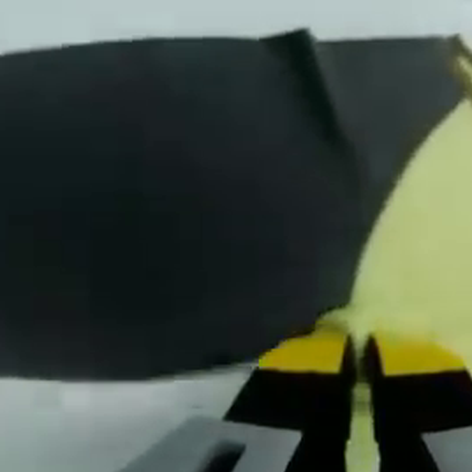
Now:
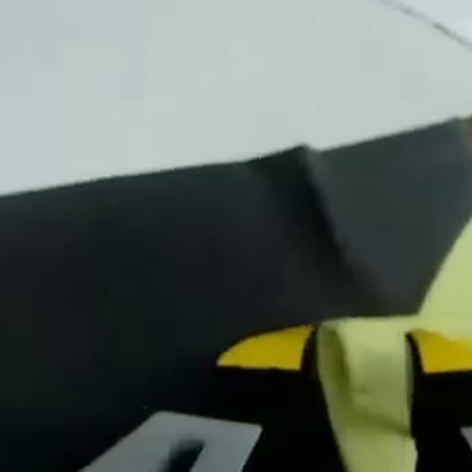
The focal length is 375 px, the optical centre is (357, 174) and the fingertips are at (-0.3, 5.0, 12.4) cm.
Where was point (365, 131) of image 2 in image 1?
[357, 32]
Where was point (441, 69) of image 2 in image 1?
out of view
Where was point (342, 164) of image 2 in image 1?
[337, 55]
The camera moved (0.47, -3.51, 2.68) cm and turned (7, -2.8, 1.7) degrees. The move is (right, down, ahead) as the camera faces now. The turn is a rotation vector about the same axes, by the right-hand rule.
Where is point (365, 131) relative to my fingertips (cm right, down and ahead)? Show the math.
Same point in image 1: (357, 32)
Lens distortion: too large to triangulate
Depth ≈ 19.3 cm
Right of the camera = (x − centre x) × depth ÷ focal length = (365 − 357) × 19.3 ÷ 375 = 0.4 cm
Down from the camera = (y − centre y) × depth ÷ focal length = (131 − 174) × 19.3 ÷ 375 = -2.2 cm
From the fingertips = (right, down, depth) − fingertips = (0.4, -2.2, 19.3) − (-0.3, 5.0, 12.4) = (0.7, -7.2, 6.9) cm
Is that point where the fingertips would close? no
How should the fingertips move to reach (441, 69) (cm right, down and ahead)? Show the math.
Same point in image 1: out of view, so can't triangulate
Depth ≈ 26.6 cm
Right of the camera ≈ 6.2 cm
Down from the camera ≈ -7.8 cm
From the fingertips = (right, down, depth) − fingertips = (6.2, -7.8, 26.6) − (-0.3, 5.0, 12.4) = (6.5, -12.8, 14.2) cm
Is that point where the fingertips would close? no
